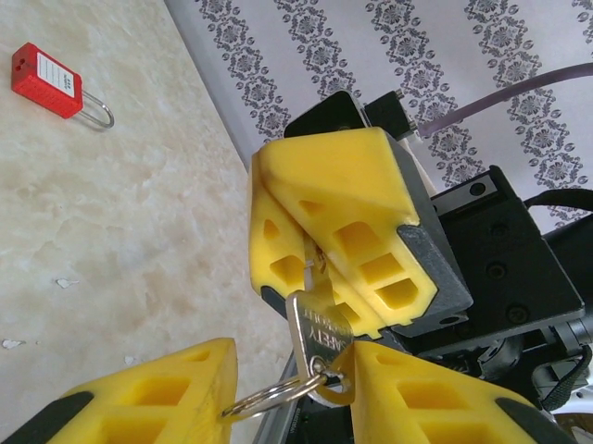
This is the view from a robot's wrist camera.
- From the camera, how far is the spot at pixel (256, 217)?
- Depth: 9 centimeters.
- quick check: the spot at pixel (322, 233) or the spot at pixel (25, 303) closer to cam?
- Pretty sure it's the spot at pixel (322, 233).
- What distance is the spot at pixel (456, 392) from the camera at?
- Maybe 7 centimeters.
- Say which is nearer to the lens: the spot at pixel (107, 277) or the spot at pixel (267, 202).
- The spot at pixel (267, 202) is in front.
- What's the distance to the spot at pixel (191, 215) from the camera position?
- Close to 43 centimeters.
